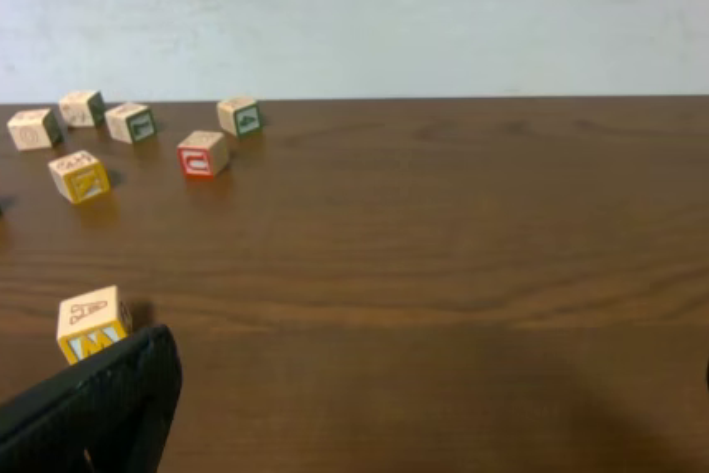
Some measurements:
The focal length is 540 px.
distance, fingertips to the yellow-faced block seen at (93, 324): 269 mm.
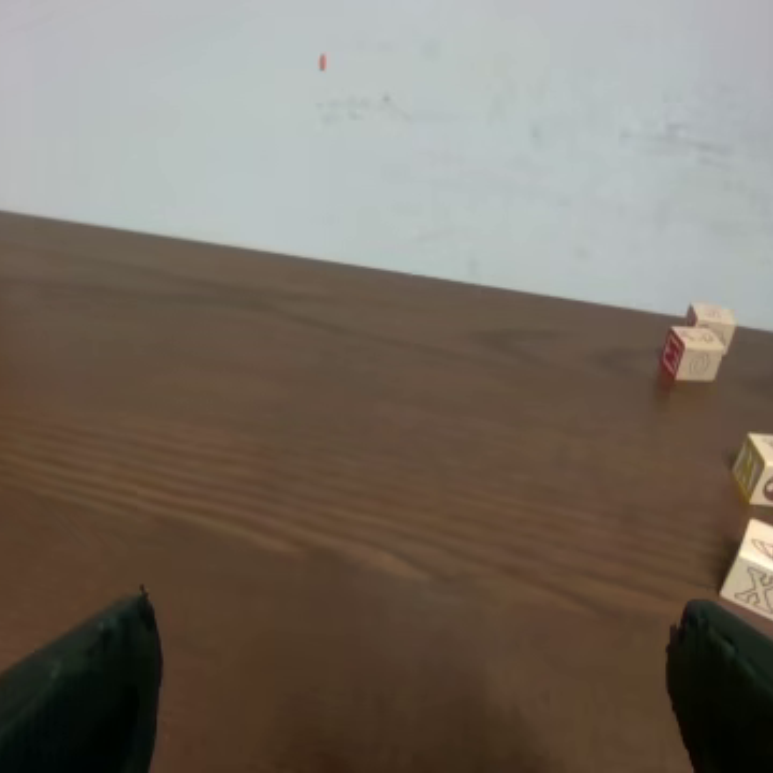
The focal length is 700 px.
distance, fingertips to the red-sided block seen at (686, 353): 438 mm.
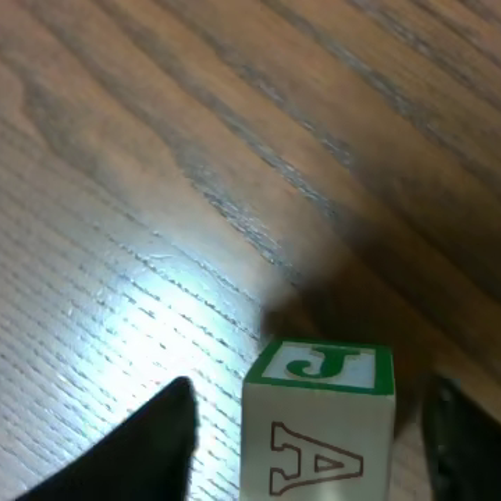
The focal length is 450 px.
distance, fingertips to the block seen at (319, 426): 16 mm.
